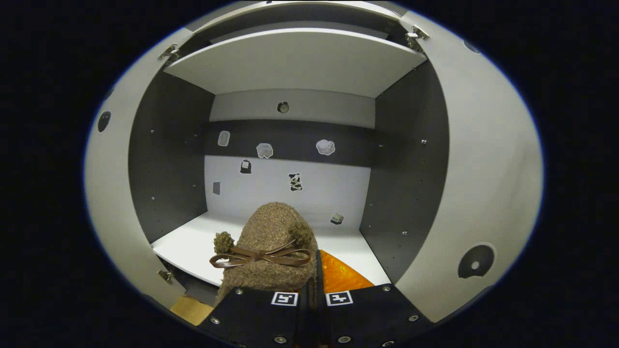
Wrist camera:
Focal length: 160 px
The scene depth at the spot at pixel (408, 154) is 23.7 cm.
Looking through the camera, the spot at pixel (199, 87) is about 26.9 cm away.
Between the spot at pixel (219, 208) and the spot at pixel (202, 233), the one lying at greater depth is the spot at pixel (219, 208).
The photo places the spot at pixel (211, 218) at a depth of 40.3 cm.
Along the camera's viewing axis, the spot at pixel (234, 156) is 40.7 cm out.
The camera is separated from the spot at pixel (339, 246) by 35.2 cm.
